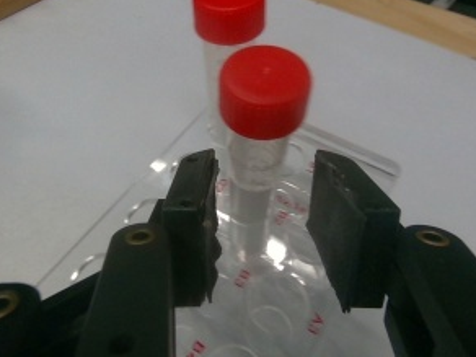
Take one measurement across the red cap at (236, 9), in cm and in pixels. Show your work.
Real span: about 1.9 cm
Opposite edges: (194, 9), (263, 9)
Apparent span = 263 - 194 = 69 px
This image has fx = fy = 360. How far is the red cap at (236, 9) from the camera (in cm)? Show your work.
Distance from the camera = focal length * real span / apparent span = 360 * 1.9 / 69 = 9.9 cm
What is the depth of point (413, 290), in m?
0.061
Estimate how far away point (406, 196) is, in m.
0.203
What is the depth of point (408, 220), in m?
0.194
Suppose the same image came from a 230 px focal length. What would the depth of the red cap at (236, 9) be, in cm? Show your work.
Distance from the camera = focal length * real span / apparent span = 230 * 1.9 / 69 = 6.3 cm
